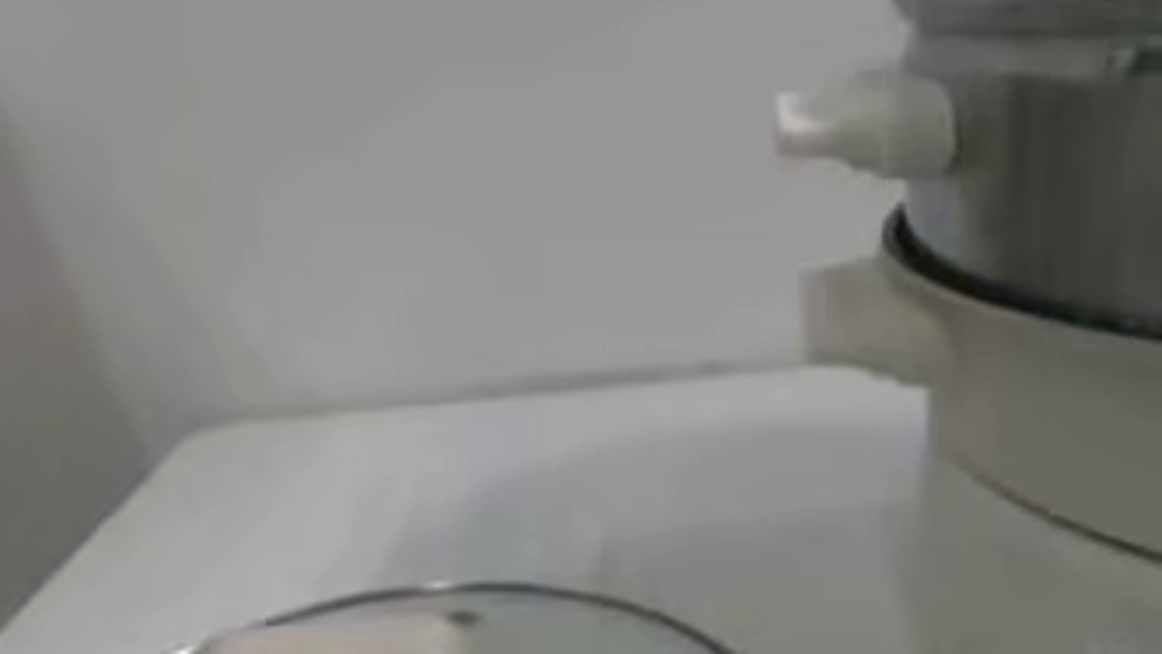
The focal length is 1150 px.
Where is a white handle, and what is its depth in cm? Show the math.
Pixel: (876, 120)
Endpoints: (778, 122), (953, 122)
Span in pixels = 953 - 778 = 175 px
Real span: about 4.6 cm
Distance from the camera = focal length * real span / span in pixels = 1150 * 4.6 / 175 = 30.2 cm
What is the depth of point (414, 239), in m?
0.683
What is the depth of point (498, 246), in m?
0.682
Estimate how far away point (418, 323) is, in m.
0.705
